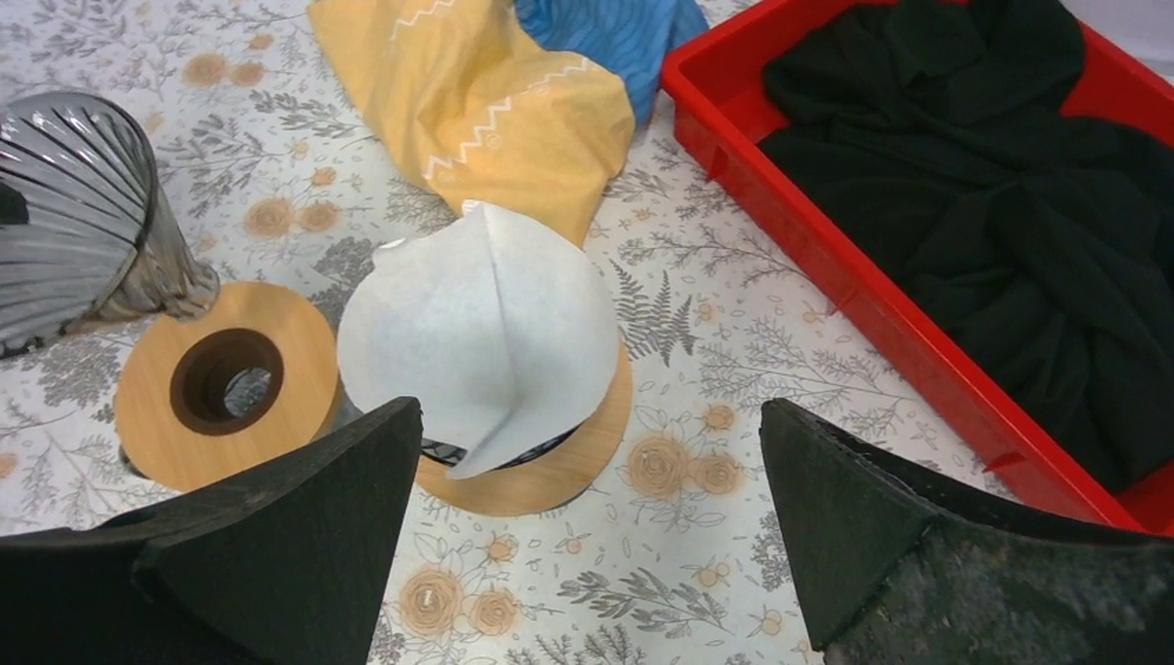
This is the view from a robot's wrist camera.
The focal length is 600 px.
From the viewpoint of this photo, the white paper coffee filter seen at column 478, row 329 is 21.7 cm away.
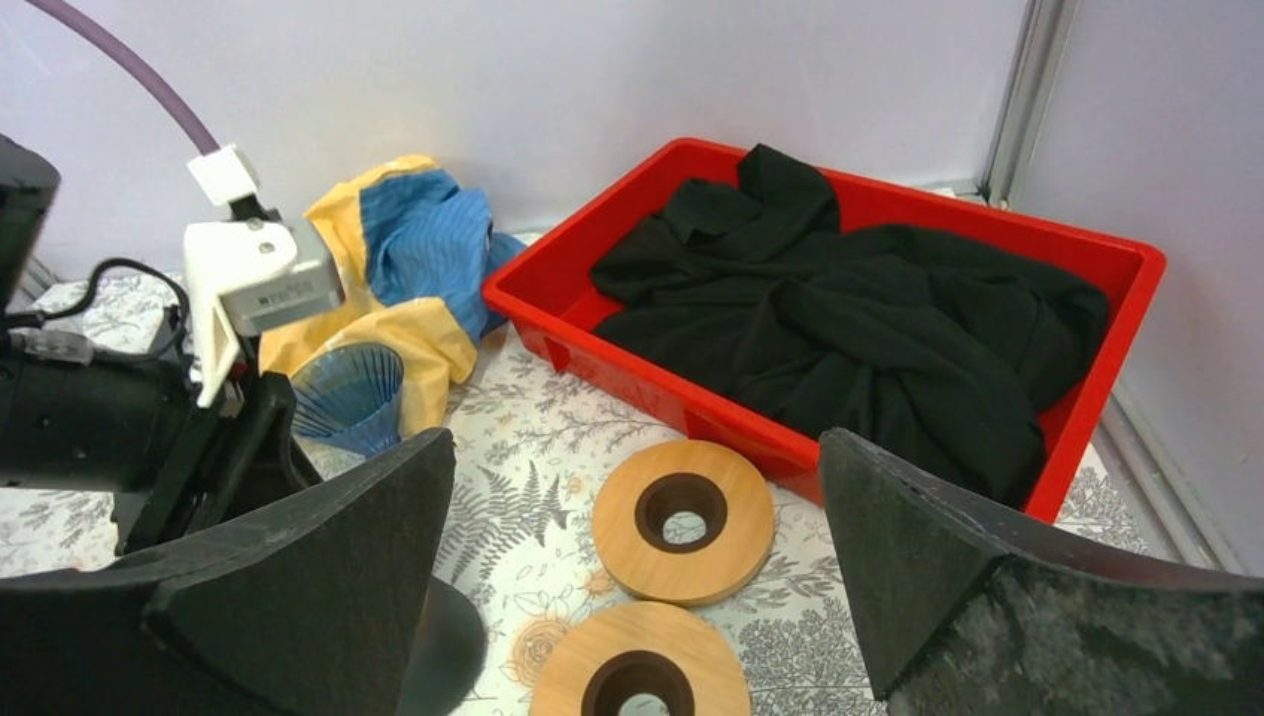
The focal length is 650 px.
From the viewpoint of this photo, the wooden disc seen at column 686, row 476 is 44.1 cm away.
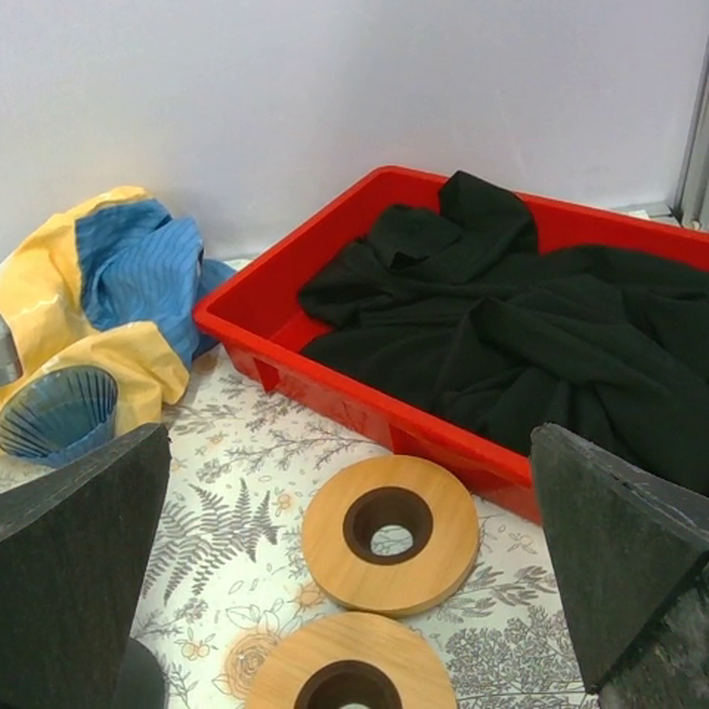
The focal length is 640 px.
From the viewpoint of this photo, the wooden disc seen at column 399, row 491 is 44.9 cm away.
